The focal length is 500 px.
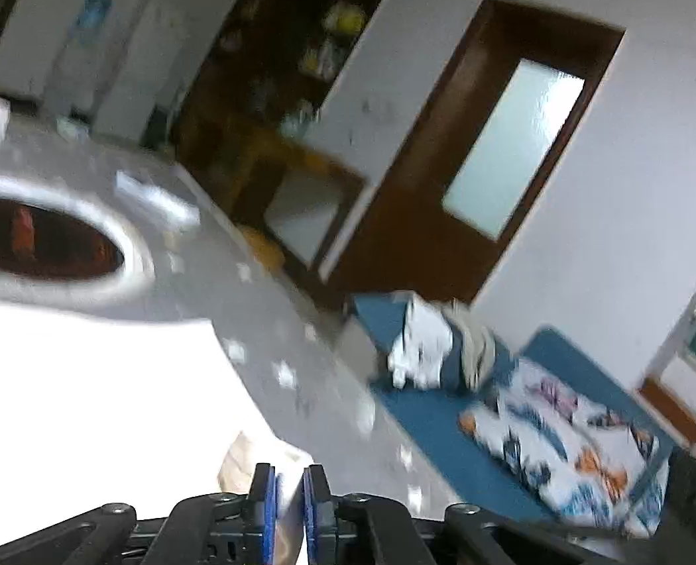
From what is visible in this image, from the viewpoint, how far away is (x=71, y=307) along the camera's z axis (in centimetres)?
36.0

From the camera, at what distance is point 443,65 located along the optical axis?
8.129 ft

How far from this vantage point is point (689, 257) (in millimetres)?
1514

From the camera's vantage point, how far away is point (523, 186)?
2310 mm

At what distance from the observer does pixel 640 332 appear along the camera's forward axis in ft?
5.227

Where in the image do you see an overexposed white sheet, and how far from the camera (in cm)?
(34,407), 23.5 cm

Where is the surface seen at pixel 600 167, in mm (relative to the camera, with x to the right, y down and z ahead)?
(1048, -502, 1815)

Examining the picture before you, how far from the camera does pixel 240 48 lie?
4.170 meters

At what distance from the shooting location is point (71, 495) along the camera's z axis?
0.654 ft

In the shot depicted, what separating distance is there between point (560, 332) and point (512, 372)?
326mm

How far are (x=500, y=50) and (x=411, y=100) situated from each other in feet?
1.950

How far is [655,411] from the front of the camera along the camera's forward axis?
158.4 cm

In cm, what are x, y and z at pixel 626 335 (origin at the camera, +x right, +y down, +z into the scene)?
(104.5, 15.7, 162.3)

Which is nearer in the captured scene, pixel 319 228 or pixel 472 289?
pixel 472 289

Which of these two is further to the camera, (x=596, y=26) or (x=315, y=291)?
(x=315, y=291)

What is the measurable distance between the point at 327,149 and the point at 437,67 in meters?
0.864

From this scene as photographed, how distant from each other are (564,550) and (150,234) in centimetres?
60.9

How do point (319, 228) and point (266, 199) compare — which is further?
point (266, 199)
